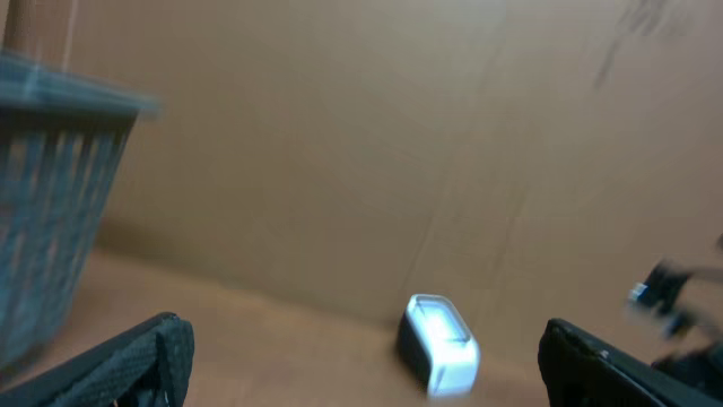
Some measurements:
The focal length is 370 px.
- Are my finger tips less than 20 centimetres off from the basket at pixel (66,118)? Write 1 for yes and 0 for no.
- 0
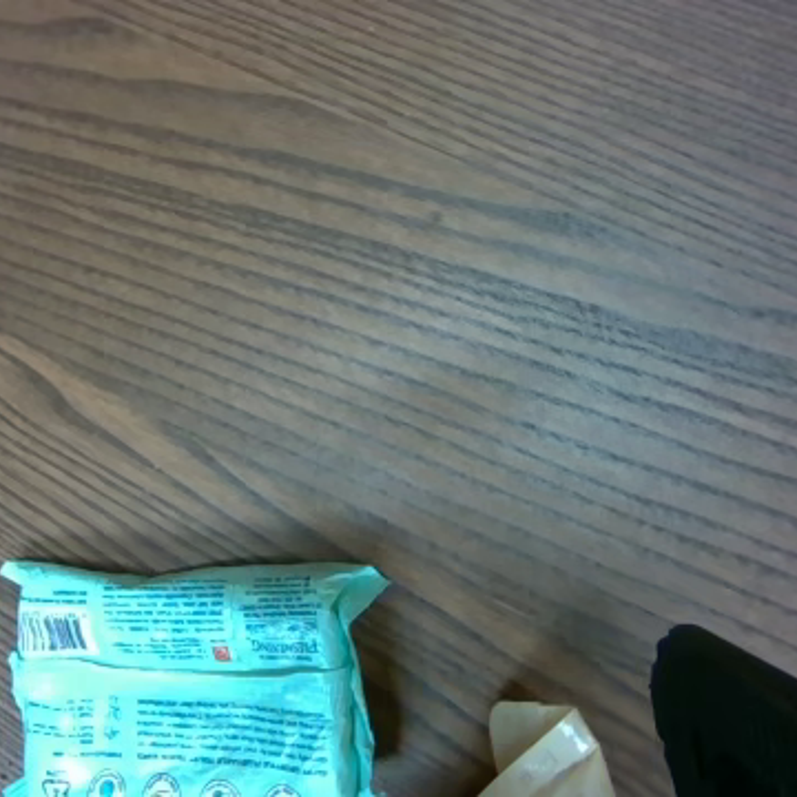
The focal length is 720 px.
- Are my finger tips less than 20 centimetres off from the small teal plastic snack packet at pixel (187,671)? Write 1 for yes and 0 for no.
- 1
